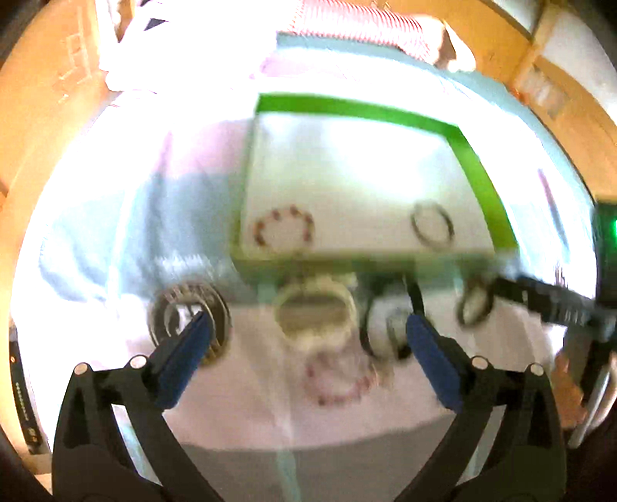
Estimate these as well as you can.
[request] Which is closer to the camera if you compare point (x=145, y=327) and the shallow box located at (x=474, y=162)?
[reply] point (x=145, y=327)
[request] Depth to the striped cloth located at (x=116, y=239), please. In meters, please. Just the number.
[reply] 0.206
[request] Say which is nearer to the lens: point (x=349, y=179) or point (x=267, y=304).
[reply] point (x=267, y=304)
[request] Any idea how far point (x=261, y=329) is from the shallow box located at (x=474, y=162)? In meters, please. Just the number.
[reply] 0.318
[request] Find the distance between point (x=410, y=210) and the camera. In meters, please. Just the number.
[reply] 0.264
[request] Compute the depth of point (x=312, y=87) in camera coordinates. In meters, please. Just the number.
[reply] 0.375
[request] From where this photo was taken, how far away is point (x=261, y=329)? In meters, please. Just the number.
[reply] 0.191
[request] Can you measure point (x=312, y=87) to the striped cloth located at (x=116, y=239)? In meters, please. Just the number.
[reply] 0.405
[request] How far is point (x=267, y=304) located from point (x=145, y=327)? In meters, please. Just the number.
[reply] 0.115
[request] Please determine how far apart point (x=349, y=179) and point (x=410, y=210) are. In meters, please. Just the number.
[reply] 0.082
